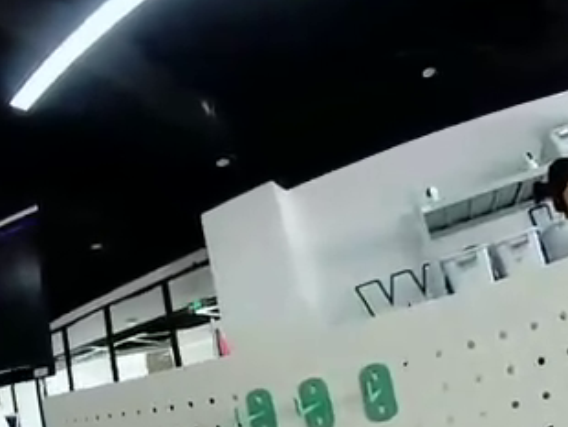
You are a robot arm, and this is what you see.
camera range to the point at x=151, y=273: 4.19 meters
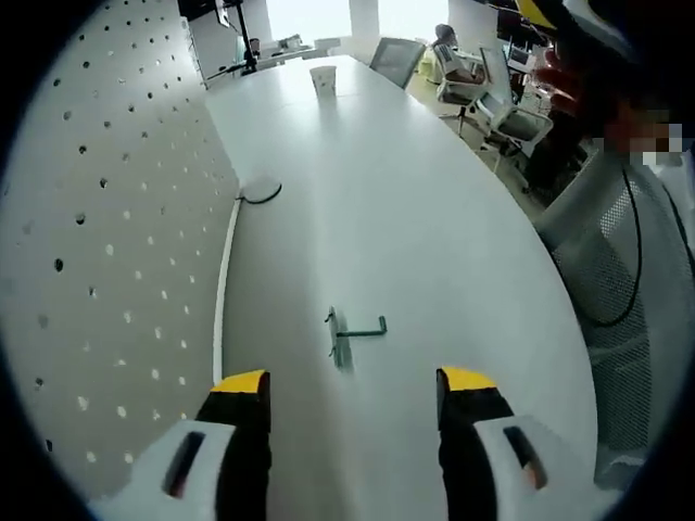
camera range to the point at x=392, y=459: 0.12 meters
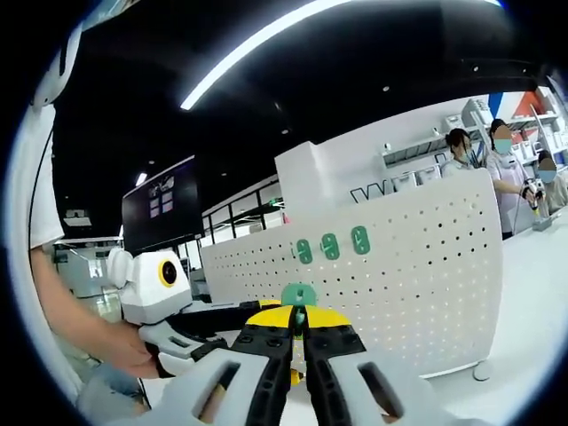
camera range to the point at x=233, y=99: 1.89 meters
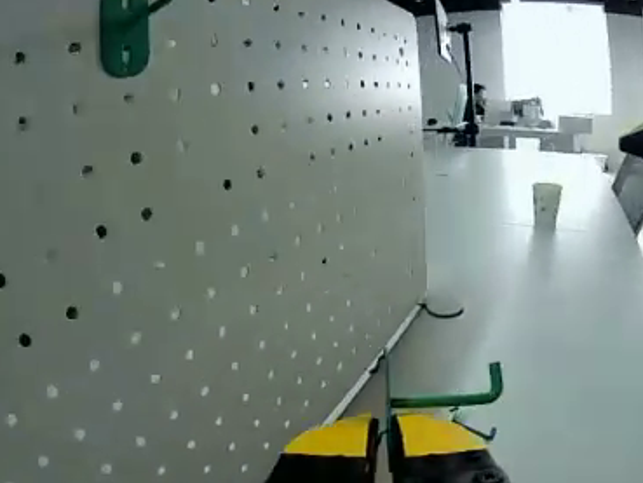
camera range to the point at x=595, y=131: 4.02 meters
